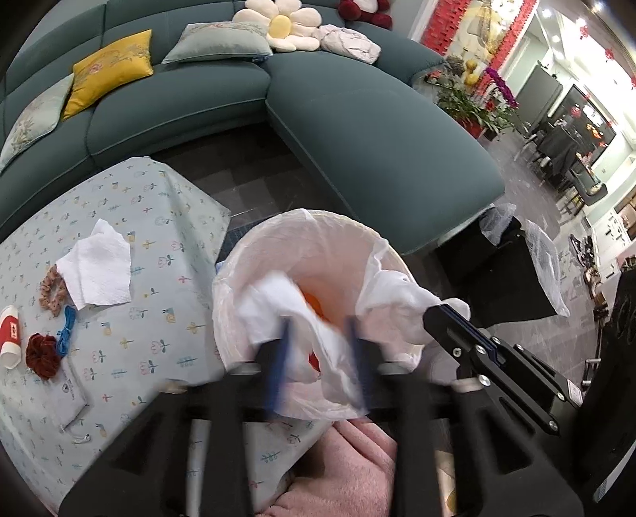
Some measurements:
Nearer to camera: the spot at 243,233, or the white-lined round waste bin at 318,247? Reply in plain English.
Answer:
Closer: the white-lined round waste bin at 318,247
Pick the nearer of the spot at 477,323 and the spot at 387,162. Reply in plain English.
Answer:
Should be the spot at 387,162.
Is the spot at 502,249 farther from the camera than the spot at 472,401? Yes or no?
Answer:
yes
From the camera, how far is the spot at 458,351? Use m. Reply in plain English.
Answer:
It's about 0.108 m away.
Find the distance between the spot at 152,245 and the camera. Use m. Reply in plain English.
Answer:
That's 0.276 m.
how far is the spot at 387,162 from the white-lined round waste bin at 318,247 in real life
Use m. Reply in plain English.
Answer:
Approximately 0.314 m.
